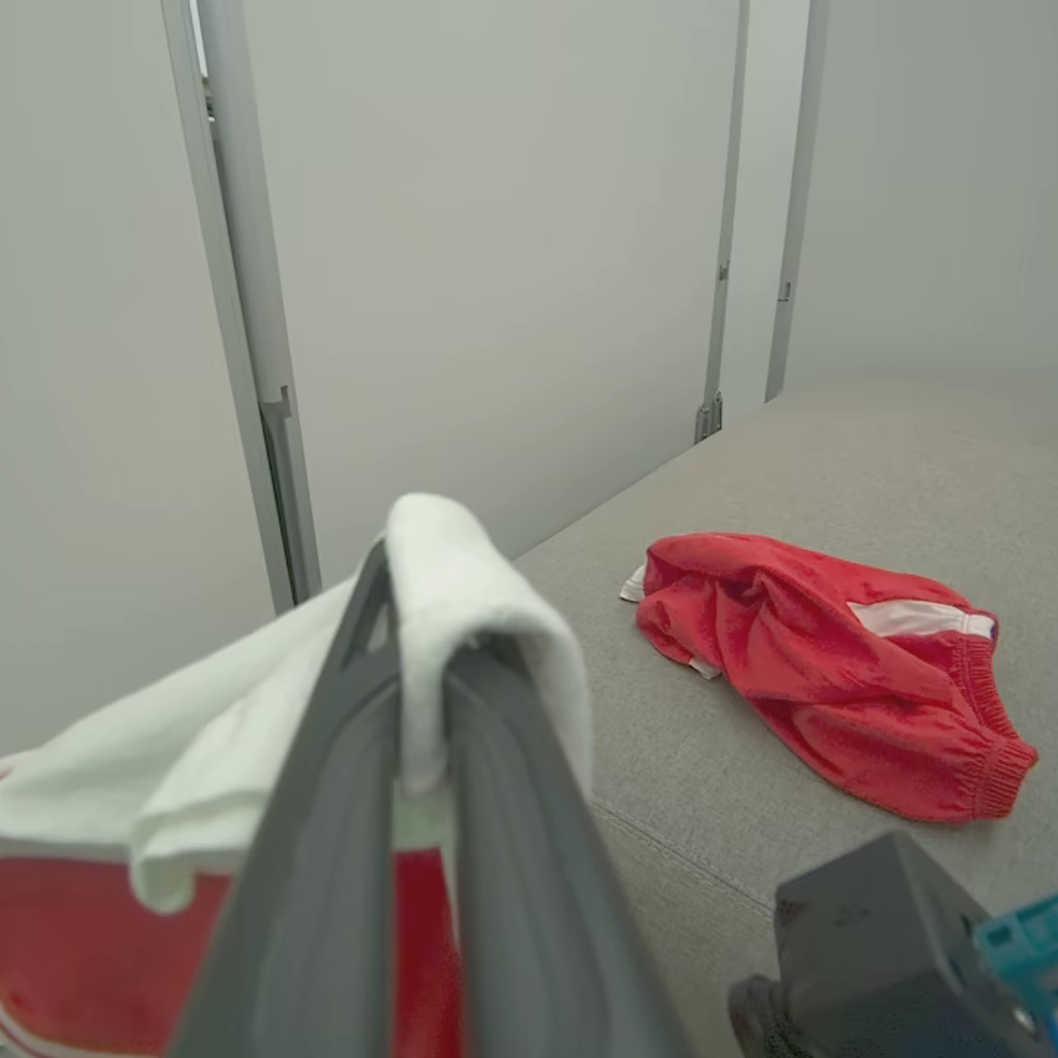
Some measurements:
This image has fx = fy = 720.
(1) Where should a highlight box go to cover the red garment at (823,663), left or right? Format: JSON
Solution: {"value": "right"}
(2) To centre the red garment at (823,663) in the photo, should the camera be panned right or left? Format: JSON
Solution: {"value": "right"}
